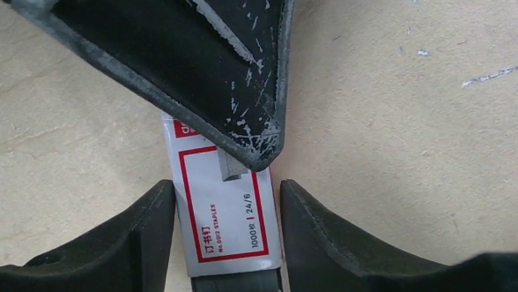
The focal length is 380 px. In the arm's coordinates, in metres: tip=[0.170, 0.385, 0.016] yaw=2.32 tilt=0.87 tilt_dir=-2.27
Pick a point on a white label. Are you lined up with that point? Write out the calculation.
White label: pixel (225, 213)
Spot straight below the gripper: (226, 187)
Offset right in the image ~ 0.000 m
Offset up in the image ~ -0.008 m
Image right, in the arm's axes = (cos(yaw), sin(yaw)) = (cos(2.32), sin(2.32)) = (-0.681, 0.732)
Image up, in the arm's axes = (-sin(yaw), cos(yaw)) = (-0.732, -0.681)
Move = offset right * image right + offset up * image up = 0.000 * (-0.681, 0.732) + (-0.008) * (-0.732, -0.681) = (0.006, 0.005) m
Goal = tip + move = (0.170, 0.385) + (0.006, 0.005) = (0.176, 0.390) m
Length of the move = sqrt(0.006**2 + 0.005**2) = 0.008 m
Lined up (within 0.02 m)? 0.008 < 0.02, so yes
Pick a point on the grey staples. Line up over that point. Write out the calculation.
Grey staples: pixel (238, 288)
Spot straight below the gripper: (226, 187)
Offset right in the image ~ 0.005 m
Offset up in the image ~ -0.036 m
Image right, in the arm's axes = (cos(yaw), sin(yaw)) = (cos(2.32), sin(2.32)) = (-0.681, 0.732)
Image up, in the arm's axes = (-sin(yaw), cos(yaw)) = (-0.732, -0.681)
Move = offset right * image right + offset up * image up = 0.005 * (-0.681, 0.732) + (-0.036) * (-0.732, -0.681) = (0.023, 0.028) m
Goal = tip + move = (0.170, 0.385) + (0.023, 0.028) = (0.193, 0.413) m
Length of the move = sqrt(0.023**2 + 0.028**2) = 0.036 m
Lined up before the move (within 0.02 m)? 0.036 >= 0.02, so no
